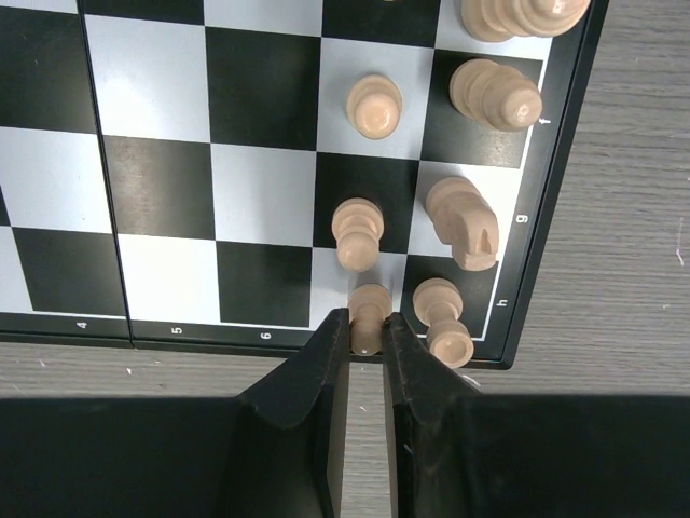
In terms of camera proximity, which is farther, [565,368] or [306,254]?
[565,368]

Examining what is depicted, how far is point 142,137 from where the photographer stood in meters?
0.14

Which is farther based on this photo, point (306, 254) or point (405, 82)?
point (306, 254)

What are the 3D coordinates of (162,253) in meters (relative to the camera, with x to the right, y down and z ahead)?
(-0.060, -0.002, 0.157)

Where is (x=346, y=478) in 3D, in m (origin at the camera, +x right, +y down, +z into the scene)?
(0.001, 0.106, 0.223)

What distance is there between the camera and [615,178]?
0.523ft

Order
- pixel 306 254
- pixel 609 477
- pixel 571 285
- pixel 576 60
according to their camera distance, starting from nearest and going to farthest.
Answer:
pixel 609 477
pixel 576 60
pixel 306 254
pixel 571 285

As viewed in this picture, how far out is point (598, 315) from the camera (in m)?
0.18

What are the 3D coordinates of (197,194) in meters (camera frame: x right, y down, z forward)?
(-0.046, -0.020, 0.149)

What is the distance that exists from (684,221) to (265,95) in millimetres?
155

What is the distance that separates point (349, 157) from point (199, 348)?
0.09m

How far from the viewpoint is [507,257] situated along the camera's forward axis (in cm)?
15.5

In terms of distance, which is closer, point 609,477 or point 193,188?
point 609,477

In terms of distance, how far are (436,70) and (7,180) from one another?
0.438 ft

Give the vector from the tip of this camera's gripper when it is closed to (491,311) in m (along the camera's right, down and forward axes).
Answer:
(0.046, -0.001, 0.015)

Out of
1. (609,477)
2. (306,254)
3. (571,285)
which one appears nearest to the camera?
(609,477)

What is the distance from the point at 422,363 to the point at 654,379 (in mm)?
159

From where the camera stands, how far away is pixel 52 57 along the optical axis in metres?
0.13

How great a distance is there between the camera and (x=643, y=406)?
0.03 m

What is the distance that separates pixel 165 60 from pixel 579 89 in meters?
0.12

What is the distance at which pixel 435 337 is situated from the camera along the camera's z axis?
135 millimetres

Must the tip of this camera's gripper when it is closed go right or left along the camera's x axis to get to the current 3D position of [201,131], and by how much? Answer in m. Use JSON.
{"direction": "left", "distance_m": 0.049}

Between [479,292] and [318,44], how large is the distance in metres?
0.09

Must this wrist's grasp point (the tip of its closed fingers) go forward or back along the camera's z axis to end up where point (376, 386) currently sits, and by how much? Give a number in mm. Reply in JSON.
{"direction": "forward", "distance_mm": 50}

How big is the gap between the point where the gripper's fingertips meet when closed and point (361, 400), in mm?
67

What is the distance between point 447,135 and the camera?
0.14m

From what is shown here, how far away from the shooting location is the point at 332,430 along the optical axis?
0.08 metres
